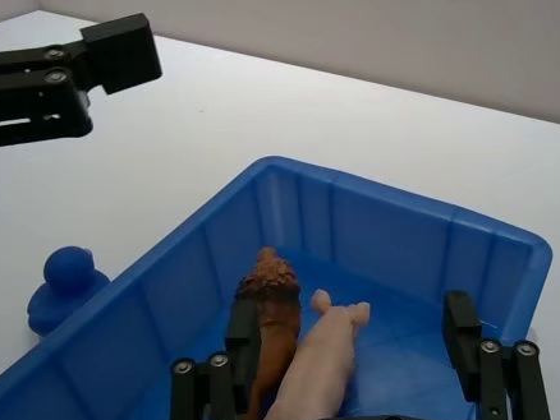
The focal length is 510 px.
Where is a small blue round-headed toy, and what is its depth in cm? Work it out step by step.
Location: (64, 284)
Endpoints: (27, 314), (92, 257)
Apparent size = sqrt((92 - 27)^2 + (314 - 257)^2) = 86 px
True size: about 4.8 cm
Distance = focal length * true size / apparent size = 510 * 4.8 / 86 = 28.5 cm
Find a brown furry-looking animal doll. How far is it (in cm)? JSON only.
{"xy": [271, 310], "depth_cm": 23.4}
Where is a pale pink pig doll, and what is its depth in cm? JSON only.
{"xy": [329, 354], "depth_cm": 22.6}
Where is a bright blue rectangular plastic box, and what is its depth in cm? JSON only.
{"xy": [405, 201], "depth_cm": 27.6}
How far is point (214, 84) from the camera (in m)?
0.548
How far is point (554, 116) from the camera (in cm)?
47.9
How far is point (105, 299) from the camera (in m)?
0.229
